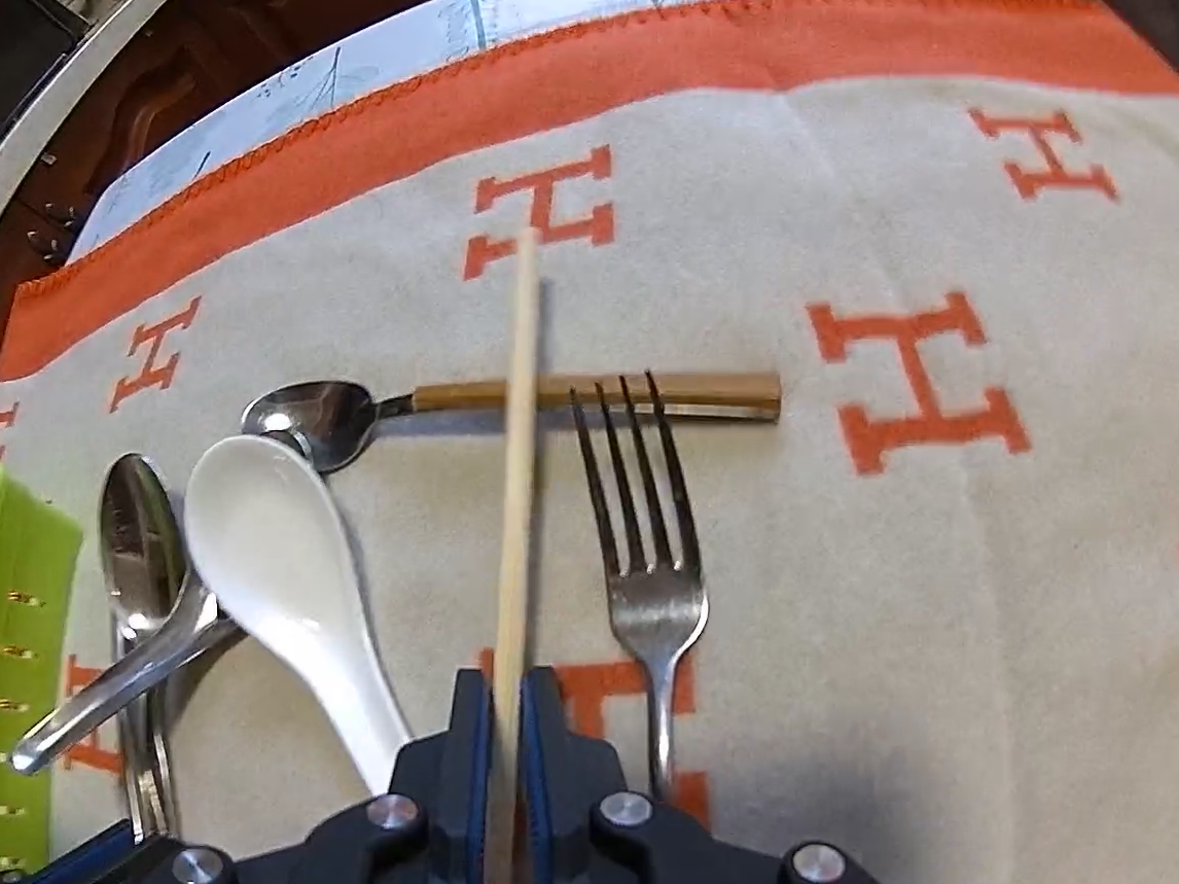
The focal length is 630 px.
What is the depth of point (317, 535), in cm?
14.7
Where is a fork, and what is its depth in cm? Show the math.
Position in the image: (656, 601)
Edge pixels: (607, 595), (703, 577)
Span in the image = √((703 - 607)² + (595 - 577)²) = 98 px
True span ≈ 2.0 cm
Distance from the camera = focal length × true span / span in the image = 630 × 2.0 / 98 = 12.9 cm
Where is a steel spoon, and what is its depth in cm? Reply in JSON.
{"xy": [331, 420], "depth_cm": 16.7}
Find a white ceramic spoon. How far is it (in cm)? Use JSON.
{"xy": [269, 544], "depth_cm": 14.9}
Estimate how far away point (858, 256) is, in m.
0.130
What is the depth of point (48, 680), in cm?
19.0
